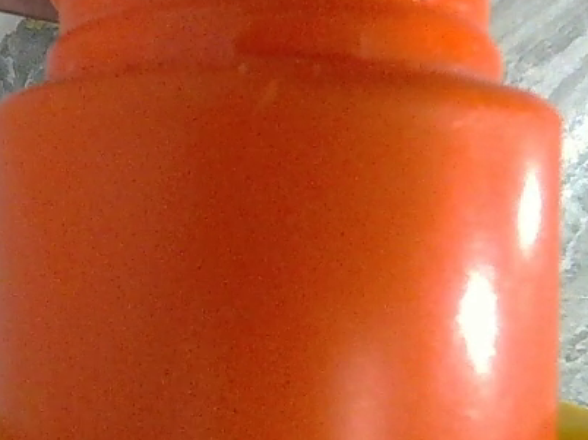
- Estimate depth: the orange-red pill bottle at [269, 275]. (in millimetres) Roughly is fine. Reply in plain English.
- The orange-red pill bottle at [269, 275] is at a depth of 47 millimeters.
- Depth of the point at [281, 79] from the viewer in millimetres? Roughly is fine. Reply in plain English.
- Measured from the camera, the point at [281, 79] is 47 millimeters away.
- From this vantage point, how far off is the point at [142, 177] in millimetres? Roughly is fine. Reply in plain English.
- Measured from the camera, the point at [142, 177] is 47 millimeters away.
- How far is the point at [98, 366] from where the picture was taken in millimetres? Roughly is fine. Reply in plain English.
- The camera's distance to the point at [98, 366] comes out to 49 millimeters.
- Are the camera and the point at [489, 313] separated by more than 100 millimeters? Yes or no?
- No.
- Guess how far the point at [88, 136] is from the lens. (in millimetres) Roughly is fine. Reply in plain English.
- The z-distance from the camera to the point at [88, 136] is 48 millimeters.
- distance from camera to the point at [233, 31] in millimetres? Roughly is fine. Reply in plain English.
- The camera depth at the point at [233, 31] is 50 millimeters.
